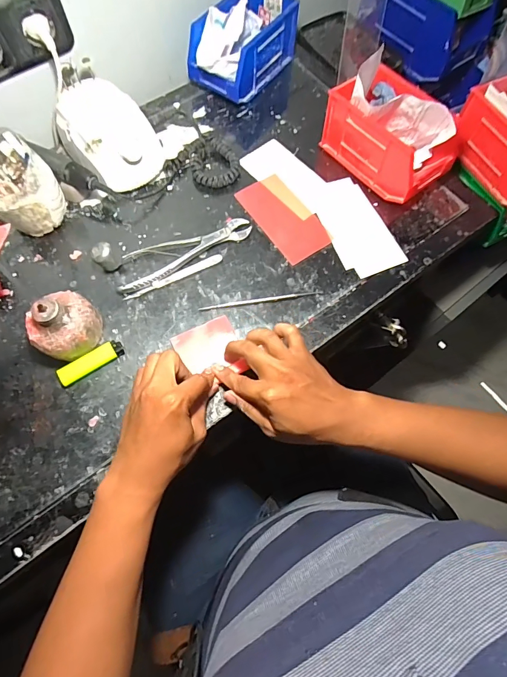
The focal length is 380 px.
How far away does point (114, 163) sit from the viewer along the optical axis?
0.504m

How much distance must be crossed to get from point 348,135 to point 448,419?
1.332 ft

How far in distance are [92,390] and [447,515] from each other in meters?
0.647

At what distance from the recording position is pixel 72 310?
0.419 m

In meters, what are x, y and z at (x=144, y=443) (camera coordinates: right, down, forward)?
(-0.103, 0.099, 0.355)

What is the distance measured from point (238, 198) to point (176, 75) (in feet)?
0.906

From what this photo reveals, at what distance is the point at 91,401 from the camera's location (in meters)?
0.434

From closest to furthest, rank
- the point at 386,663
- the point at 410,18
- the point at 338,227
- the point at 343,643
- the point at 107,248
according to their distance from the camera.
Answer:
the point at 386,663 < the point at 343,643 < the point at 107,248 < the point at 338,227 < the point at 410,18

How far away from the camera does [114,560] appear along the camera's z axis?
324mm

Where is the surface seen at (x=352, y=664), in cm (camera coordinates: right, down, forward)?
(5.5, 18.1, 20.9)

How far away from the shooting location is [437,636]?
0.664 feet

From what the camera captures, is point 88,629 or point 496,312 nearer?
point 88,629

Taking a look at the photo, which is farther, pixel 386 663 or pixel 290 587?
pixel 290 587

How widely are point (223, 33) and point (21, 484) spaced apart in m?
0.652

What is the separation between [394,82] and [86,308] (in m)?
0.503

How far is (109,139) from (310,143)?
29.4 centimetres

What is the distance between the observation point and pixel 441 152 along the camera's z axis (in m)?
0.517

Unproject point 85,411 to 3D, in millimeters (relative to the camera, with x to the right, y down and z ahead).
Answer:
(-192, 84, 431)

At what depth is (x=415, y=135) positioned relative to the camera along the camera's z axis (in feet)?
1.653

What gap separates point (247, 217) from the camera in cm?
53.0

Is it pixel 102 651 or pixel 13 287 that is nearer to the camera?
pixel 102 651

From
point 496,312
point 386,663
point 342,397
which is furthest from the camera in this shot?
point 496,312

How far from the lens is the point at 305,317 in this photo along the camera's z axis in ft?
1.579
